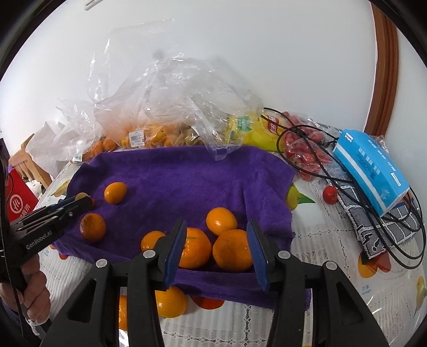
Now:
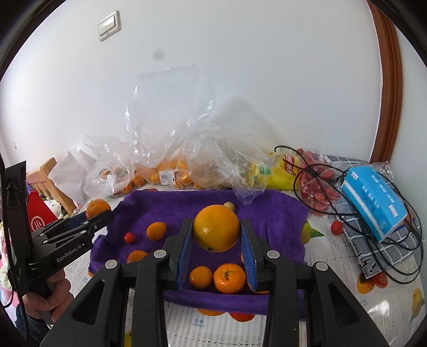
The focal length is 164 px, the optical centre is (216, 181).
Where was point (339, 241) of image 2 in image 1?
[333, 211]
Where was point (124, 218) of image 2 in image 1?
[87, 181]
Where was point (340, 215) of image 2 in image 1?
[334, 180]
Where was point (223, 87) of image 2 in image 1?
[201, 44]
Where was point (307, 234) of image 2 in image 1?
[294, 199]
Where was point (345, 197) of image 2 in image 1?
[338, 162]
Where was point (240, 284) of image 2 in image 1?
[201, 255]
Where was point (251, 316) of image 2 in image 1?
[220, 303]
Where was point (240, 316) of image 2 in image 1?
[205, 301]
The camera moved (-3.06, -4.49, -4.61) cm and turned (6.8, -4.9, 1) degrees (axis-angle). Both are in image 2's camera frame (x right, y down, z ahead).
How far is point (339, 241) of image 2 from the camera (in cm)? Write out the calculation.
In image 1: (333, 211)
Lens distortion: too large to triangulate
Depth ~ 22.2 cm
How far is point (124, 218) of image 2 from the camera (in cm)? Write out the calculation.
In image 1: (87, 181)
Lens distortion: too large to triangulate
Depth ~ 31.3 cm
